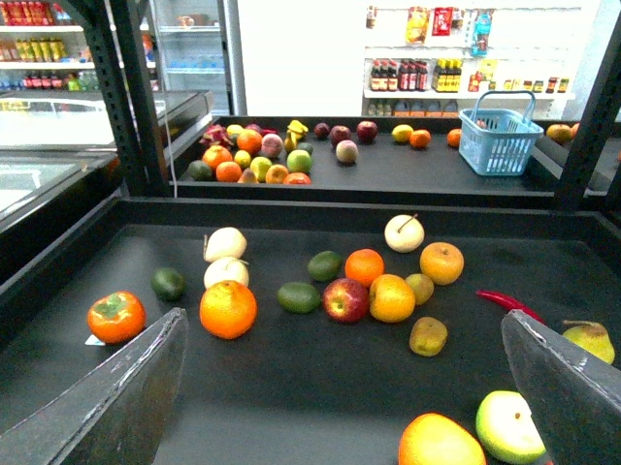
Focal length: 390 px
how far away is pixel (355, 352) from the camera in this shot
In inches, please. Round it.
25
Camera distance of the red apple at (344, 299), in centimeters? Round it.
67
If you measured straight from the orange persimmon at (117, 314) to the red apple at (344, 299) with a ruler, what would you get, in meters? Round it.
0.38
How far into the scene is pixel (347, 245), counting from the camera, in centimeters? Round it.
92
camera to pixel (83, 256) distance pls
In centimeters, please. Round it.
85
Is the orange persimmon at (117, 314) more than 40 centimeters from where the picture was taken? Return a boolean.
true
